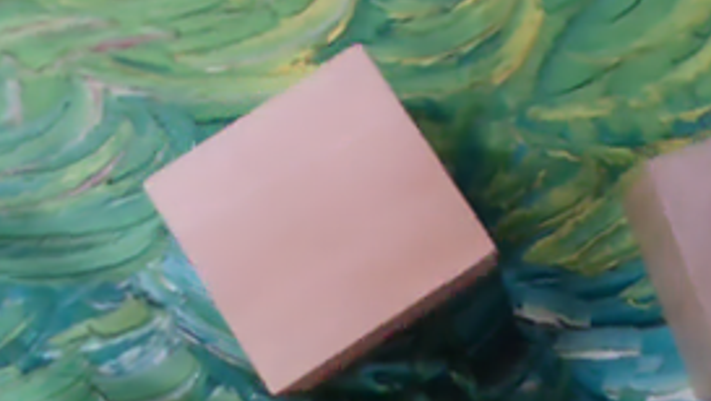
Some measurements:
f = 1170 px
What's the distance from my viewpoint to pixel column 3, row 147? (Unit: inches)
13in
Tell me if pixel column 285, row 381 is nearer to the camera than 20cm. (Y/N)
N
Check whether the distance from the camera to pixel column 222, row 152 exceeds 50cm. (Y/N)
N
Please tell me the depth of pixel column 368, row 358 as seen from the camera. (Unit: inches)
12in
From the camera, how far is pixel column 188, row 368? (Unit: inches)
13in
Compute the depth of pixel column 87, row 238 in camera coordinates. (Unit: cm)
33cm
